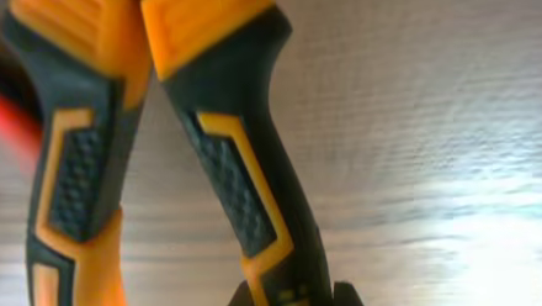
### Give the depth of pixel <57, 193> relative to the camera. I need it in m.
about 0.076 m

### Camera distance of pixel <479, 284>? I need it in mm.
about 151 mm

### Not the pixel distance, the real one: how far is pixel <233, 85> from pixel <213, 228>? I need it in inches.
about 3.7 in

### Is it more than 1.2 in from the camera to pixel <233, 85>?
yep

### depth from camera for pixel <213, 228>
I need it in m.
about 0.154 m

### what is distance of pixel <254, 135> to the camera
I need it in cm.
about 7.2 cm

